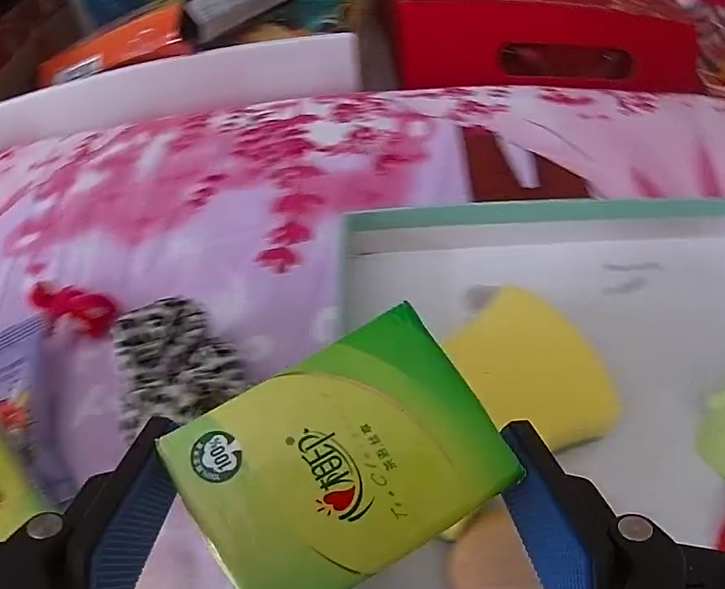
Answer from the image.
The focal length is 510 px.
Of the spot at (336,142) and the spot at (281,521), is the latter farther from the camera? nope
Is the camera closer to the spot at (507,169) than to the spot at (642,286)? nope
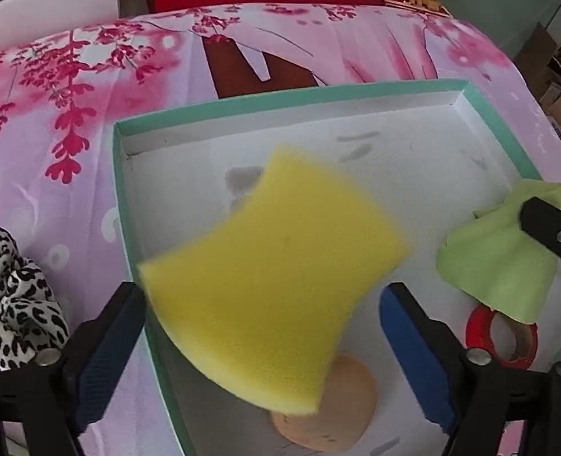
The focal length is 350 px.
Of the spot at (193,435) and the spot at (376,377), is the latter farther from the camera? yep
Is the camera closer to the spot at (149,21) than to the spot at (21,171)? nope
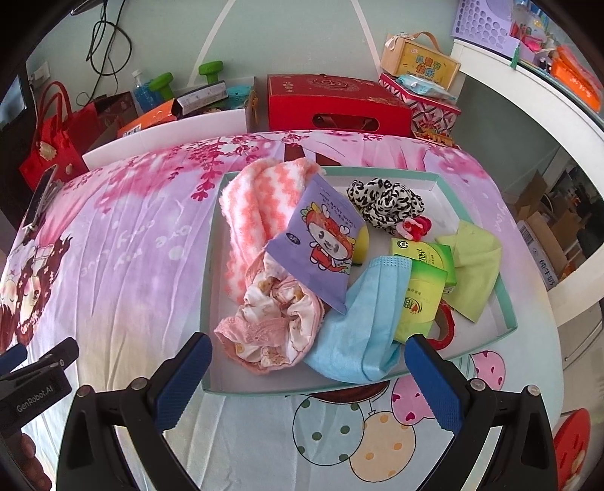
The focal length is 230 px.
Of the spot at (174,285) and the spot at (262,330), is the latter farther from the camera? nope
Is the camera closer to the spot at (396,94) than to the spot at (480,324)? nope
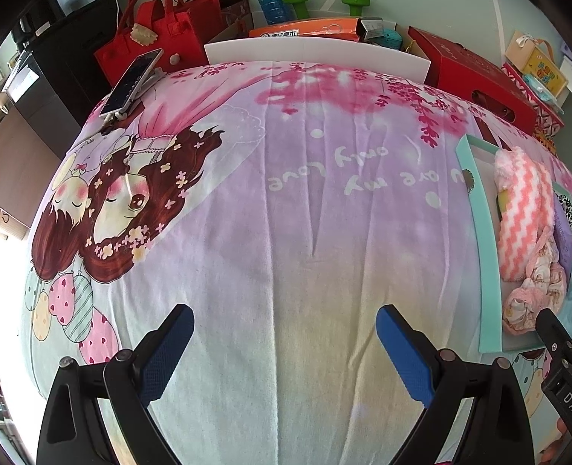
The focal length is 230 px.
Of the spot at (465,356) and the spot at (402,367), is the latter farther from the camera? nope
Is the camera closer to the spot at (228,393) than to the spot at (338,234)? yep
